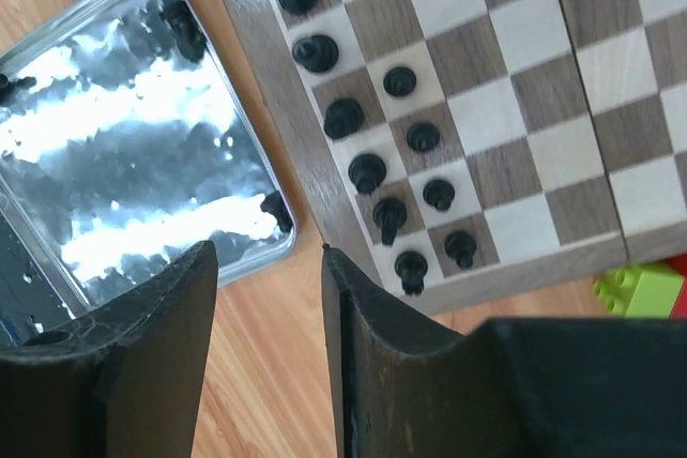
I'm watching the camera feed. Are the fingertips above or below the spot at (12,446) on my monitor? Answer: above
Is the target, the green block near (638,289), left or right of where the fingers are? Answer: right
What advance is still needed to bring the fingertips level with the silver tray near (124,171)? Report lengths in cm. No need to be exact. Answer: 12 centimetres
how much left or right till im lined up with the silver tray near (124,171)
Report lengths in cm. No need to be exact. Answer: 10 centimetres left
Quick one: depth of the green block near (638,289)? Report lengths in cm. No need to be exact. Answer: 23 centimetres
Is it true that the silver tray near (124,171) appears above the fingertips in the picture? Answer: yes
